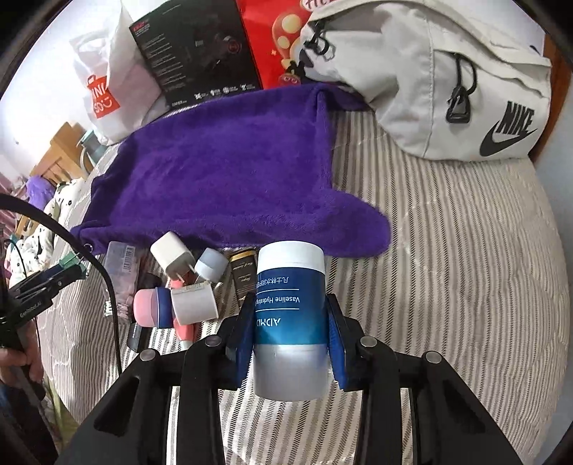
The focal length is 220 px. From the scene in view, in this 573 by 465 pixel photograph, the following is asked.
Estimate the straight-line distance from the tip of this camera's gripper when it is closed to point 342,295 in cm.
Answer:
4.4

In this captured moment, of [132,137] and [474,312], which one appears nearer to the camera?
[474,312]

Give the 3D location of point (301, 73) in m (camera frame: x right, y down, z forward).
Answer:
(0.014, -0.242, 0.244)

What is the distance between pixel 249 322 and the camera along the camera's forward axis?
93mm

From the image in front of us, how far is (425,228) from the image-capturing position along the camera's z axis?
164mm

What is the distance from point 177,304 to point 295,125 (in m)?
0.23

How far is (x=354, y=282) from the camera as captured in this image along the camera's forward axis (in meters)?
0.16

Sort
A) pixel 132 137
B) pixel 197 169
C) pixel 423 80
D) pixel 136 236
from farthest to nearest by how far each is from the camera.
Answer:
pixel 132 137 → pixel 197 169 → pixel 136 236 → pixel 423 80

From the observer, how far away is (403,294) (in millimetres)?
146

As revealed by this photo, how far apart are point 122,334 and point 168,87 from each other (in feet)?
1.39

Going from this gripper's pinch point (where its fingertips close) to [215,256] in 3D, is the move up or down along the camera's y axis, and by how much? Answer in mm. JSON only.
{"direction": "up", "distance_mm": 26}

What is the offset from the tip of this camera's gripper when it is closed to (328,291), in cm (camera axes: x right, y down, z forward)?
(2.6, -0.1, 2.8)

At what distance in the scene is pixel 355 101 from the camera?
0.752ft

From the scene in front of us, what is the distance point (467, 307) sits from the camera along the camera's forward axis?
0.13 m

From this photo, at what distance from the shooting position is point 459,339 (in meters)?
0.12

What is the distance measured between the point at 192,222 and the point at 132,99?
1.219 ft

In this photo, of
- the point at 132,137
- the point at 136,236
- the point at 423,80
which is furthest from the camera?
the point at 132,137

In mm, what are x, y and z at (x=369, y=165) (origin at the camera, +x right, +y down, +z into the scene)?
(79, -79, 203)

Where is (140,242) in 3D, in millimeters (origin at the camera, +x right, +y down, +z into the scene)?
(-155, -1, 190)

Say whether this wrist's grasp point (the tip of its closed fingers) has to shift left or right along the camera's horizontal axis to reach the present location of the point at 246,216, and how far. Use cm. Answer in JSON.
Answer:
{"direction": "left", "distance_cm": 3.2}

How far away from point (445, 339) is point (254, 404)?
149 millimetres

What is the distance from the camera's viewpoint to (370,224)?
0.15 metres

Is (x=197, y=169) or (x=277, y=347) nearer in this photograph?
(x=277, y=347)

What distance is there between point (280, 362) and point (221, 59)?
0.40m

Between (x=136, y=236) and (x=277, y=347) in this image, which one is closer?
(x=277, y=347)

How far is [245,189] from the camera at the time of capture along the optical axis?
207 millimetres
